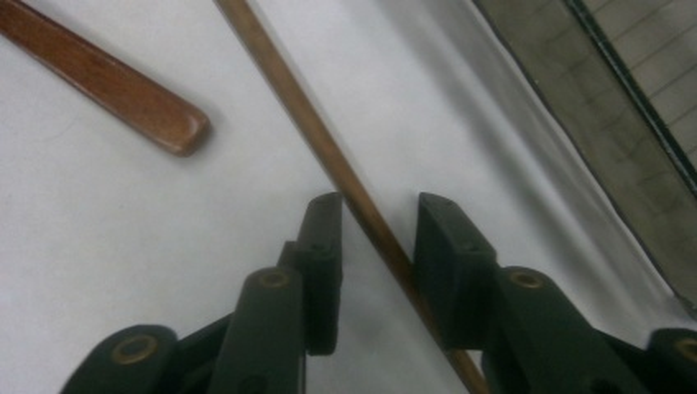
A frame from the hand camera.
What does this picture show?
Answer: A dark two-fingered gripper is over a white surface with a thin brown stick running between its fingers, a brown wooden handle at the upper left, and part of a dark-edged object at the upper right.
Compute the depth of the brown chopstick near x=329, y=148 in camera coordinates.
Answer: 11.1 centimetres.
Find the depth of pixel x=258, y=76.
Answer: 11.1 centimetres.
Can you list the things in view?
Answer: There are two dark gripper fingers, a long thin brown stick, the rounded end of a brown wooden handle, a white surface, and a grayish object with a dark edge and a pattern of lines.
How far does the brown chopstick near x=329, y=148 sit from pixel x=258, y=76?
Answer: 3.2 centimetres.
